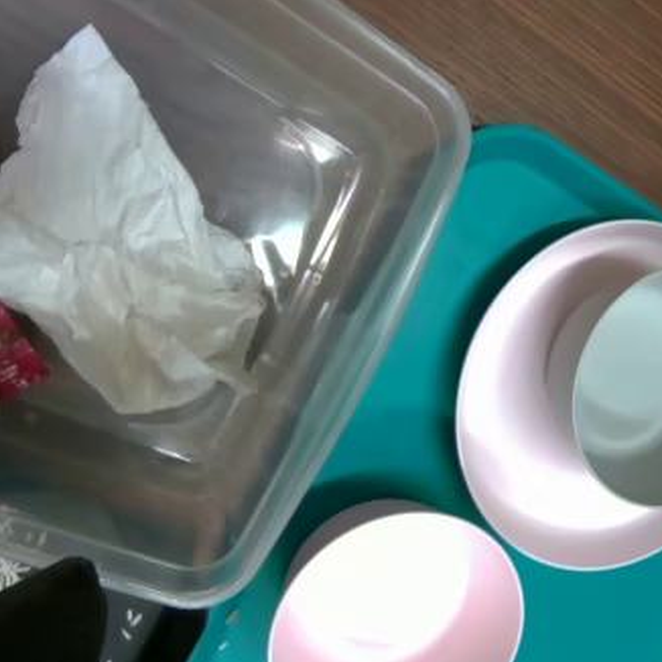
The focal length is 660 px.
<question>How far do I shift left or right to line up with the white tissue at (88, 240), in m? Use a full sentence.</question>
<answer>The lateral shift required before the jaws line up with the white tissue at (88, 240) is 0.12 m to the left.</answer>
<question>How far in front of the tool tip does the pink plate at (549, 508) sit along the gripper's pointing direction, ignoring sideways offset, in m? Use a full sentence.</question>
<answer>Moving straight along its axis, the tool tip reaches the level of the pink plate at (549, 508) after 0.22 m.</answer>
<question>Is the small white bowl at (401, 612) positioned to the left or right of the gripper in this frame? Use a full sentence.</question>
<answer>The lateral correction needed for the small white bowl at (401, 612) is to the left.</answer>
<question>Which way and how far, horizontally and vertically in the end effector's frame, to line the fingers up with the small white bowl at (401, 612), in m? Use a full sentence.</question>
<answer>In the end effector's frame, pointing the fingers straight at the small white bowl at (401, 612) calls for a shift of 0.01 m to the left and 0.19 m down.</answer>
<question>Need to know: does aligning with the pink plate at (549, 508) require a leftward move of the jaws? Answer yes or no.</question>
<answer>no</answer>
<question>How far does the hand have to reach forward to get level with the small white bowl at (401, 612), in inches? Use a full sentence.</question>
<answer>The remaining forward travel before the fingers are even with the small white bowl at (401, 612) is 7 in.</answer>
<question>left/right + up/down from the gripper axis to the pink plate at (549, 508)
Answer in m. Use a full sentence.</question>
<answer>The sideways and vertical offset from the gripper's axis to the pink plate at (549, 508) is 0.07 m to the right and 0.16 m down.</answer>
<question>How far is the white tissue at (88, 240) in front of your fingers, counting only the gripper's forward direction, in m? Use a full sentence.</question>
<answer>To be level with the white tissue at (88, 240), the gripper must still advance 0.16 m.</answer>
